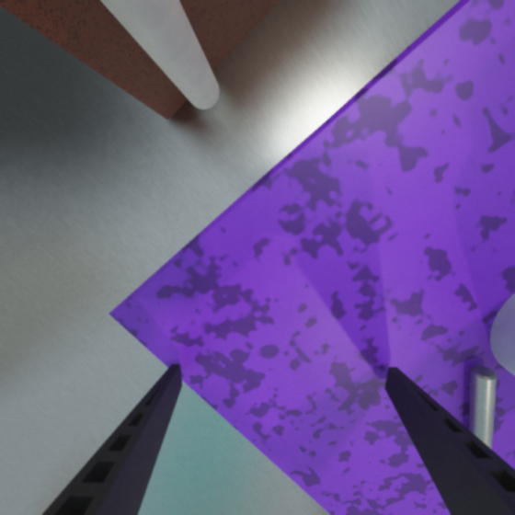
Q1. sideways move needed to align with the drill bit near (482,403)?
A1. It comes to 83 mm to the right.

